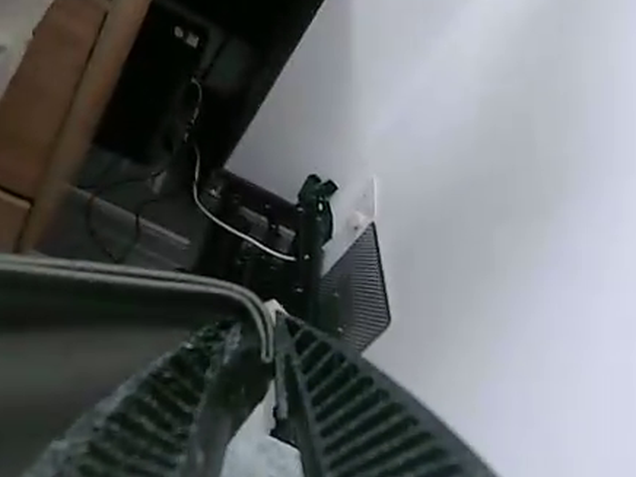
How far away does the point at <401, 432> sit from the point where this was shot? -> ~9.6 cm
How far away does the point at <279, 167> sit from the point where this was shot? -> ~135.7 cm
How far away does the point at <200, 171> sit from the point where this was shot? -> ~137.9 cm
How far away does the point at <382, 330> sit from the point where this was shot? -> ~91.0 cm
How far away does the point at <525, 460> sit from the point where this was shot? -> ~61.5 cm
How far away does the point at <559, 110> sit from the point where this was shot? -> ~76.9 cm
